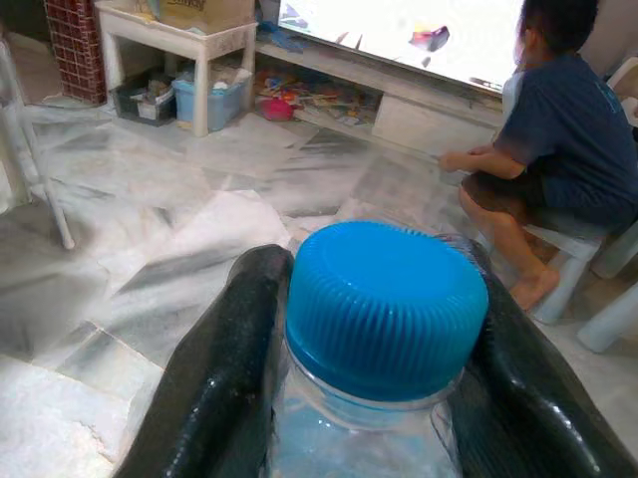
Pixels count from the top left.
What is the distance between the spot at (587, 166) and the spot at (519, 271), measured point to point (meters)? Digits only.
0.330
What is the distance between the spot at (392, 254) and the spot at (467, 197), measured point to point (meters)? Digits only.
1.167
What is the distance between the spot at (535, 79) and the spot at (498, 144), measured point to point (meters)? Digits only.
0.182
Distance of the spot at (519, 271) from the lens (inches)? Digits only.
45.4
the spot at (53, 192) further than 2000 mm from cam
no
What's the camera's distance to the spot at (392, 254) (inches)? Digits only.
2.7
